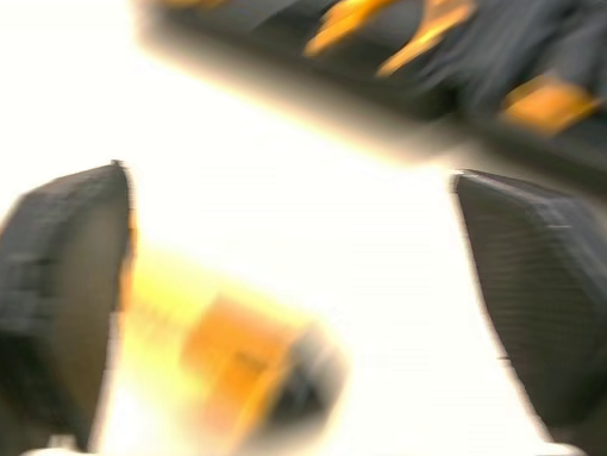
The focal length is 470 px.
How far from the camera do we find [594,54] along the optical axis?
202 mm

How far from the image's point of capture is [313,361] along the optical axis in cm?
14.8

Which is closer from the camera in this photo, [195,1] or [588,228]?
[588,228]

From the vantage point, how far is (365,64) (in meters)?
0.23

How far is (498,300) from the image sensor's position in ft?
0.27

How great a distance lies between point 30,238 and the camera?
61 millimetres

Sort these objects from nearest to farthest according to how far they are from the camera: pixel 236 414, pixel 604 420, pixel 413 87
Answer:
pixel 604 420
pixel 236 414
pixel 413 87

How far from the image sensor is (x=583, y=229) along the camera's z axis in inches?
2.66

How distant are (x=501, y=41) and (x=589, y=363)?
19.9 cm

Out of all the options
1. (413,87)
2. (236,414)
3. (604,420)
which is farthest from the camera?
(413,87)

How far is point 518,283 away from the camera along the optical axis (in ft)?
0.25

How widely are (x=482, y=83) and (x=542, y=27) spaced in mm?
56

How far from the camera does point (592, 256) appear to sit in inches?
2.51

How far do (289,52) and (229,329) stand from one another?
0.509ft

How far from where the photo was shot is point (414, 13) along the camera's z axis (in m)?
0.25

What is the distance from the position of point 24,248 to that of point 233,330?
0.10 m

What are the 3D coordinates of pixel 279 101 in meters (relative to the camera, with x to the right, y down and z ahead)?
(-0.013, -0.066, 0.242)

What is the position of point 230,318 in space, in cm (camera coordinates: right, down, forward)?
(-2.5, 3.1, 16.1)

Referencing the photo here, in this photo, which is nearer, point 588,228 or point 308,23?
point 588,228

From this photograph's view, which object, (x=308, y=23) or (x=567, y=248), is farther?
(x=308, y=23)

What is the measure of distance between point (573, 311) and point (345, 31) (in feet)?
0.69

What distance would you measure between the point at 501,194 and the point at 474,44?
17.1 cm

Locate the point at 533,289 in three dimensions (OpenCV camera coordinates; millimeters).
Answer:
(35, 9, 73)
